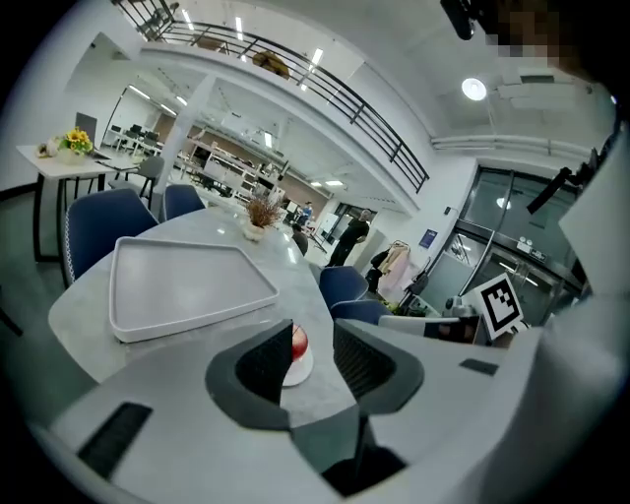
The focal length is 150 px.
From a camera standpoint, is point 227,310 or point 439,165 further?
point 439,165

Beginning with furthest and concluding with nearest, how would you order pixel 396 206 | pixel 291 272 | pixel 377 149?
pixel 396 206 → pixel 377 149 → pixel 291 272

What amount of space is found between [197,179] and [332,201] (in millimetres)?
5513

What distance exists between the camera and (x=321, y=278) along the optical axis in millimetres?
1142

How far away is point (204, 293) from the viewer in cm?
28.4

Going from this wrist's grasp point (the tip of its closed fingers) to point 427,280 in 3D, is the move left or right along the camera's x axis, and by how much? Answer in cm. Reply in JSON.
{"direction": "right", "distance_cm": 215.7}

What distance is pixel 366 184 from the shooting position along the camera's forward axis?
3.852 meters

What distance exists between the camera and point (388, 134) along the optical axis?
8.852ft

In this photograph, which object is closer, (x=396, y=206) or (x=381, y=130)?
(x=381, y=130)

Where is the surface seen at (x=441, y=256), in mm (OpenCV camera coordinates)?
(3002, 162, 2890)

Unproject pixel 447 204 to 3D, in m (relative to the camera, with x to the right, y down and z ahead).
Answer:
(3.185, -1.087, 2.783)

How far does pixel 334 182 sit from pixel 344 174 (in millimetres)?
677

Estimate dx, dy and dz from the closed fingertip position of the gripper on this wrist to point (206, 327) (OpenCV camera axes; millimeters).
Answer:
(-212, 94, 117)

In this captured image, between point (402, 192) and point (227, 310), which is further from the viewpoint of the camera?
point (402, 192)

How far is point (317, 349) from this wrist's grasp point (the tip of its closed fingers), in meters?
0.299

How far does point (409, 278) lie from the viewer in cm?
288.9

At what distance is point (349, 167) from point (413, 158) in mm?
1718

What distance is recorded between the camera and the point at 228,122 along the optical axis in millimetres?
1765

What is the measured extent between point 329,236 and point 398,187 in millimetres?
3125

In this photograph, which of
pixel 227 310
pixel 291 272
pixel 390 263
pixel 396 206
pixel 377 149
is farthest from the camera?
pixel 396 206

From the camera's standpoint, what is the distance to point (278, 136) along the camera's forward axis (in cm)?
344.1

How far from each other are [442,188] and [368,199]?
2359mm

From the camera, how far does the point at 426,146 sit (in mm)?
3106

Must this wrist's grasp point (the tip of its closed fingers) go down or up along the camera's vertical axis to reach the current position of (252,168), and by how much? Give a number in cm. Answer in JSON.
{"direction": "up", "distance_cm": 142.7}

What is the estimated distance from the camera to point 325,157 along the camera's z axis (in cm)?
370.9

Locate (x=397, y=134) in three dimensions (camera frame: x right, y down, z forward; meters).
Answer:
(1.927, -2.685, 2.684)

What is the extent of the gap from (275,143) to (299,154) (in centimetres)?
83.6
